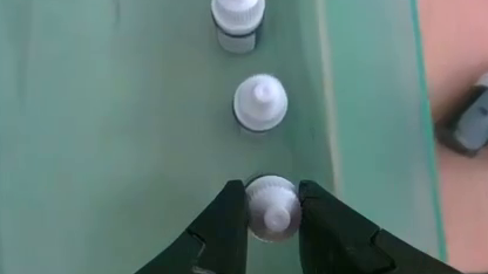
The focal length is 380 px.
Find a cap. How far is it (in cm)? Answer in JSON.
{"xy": [261, 98], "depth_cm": 10.9}
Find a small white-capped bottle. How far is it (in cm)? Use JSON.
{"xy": [273, 204], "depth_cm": 9.5}
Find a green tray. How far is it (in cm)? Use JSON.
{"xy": [88, 145], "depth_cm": 15.5}
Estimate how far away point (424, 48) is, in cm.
15.9
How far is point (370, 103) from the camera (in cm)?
15.7
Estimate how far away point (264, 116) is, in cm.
11.4
